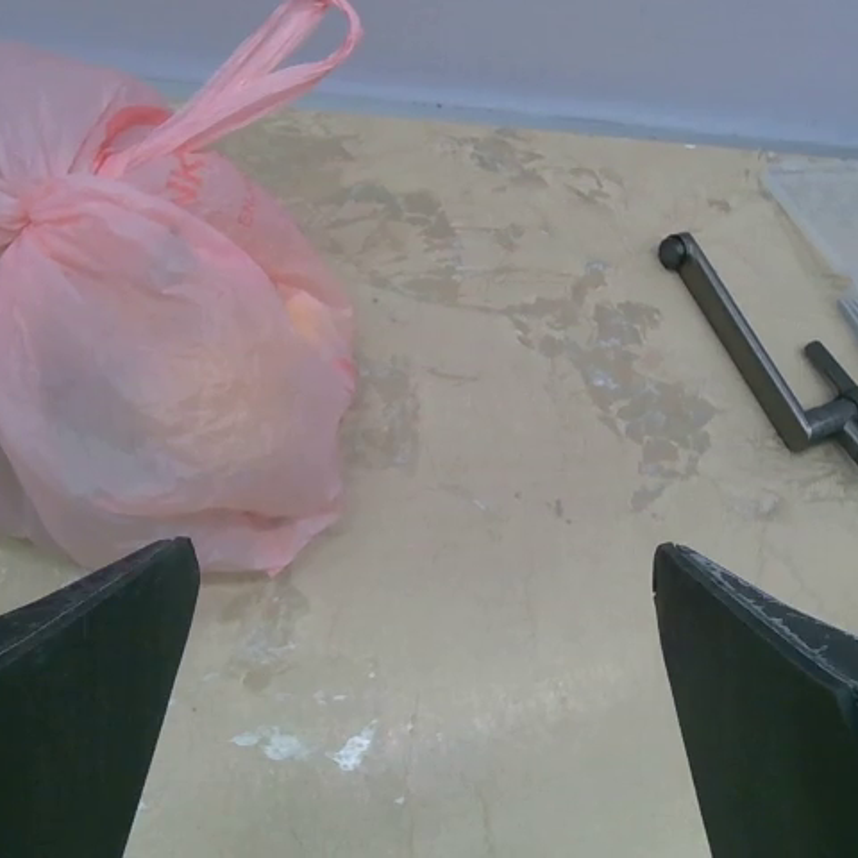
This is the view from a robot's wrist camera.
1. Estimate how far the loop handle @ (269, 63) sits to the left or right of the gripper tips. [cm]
left: 8.6
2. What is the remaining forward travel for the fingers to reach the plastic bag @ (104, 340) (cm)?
17.1
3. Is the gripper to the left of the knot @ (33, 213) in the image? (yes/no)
no
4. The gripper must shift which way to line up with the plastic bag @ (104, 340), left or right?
left
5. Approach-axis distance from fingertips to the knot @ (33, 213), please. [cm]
21.7
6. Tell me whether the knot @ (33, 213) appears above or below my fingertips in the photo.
above
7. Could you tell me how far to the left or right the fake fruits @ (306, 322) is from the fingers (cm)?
left: 7.4
